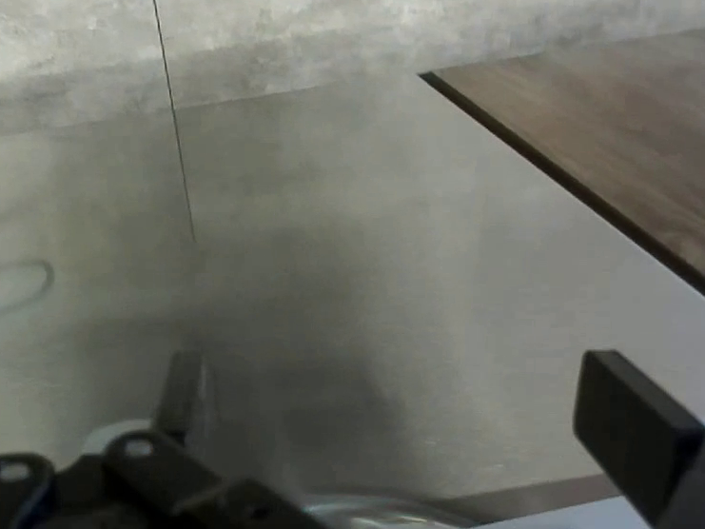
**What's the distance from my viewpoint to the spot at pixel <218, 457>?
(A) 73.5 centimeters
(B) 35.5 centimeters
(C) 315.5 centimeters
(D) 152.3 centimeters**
B

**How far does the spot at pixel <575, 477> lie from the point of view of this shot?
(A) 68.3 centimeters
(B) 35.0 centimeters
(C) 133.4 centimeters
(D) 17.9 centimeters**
B

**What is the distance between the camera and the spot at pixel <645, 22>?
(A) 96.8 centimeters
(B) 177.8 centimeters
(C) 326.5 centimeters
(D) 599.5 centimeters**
A

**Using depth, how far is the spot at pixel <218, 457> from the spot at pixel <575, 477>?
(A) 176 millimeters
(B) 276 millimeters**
A

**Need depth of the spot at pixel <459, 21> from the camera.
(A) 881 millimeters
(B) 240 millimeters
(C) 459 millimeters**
A

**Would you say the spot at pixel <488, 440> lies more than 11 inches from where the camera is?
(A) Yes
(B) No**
A

